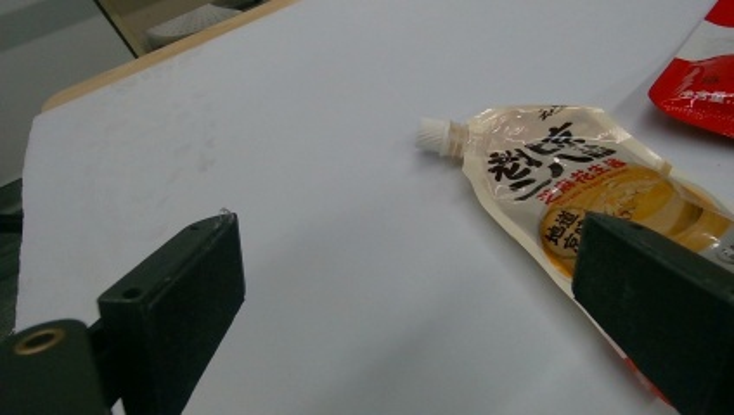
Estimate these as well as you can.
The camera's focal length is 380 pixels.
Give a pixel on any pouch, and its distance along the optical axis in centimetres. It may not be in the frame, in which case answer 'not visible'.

(561,182), 18 cm

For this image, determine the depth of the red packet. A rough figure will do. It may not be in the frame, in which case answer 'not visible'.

About 20 cm

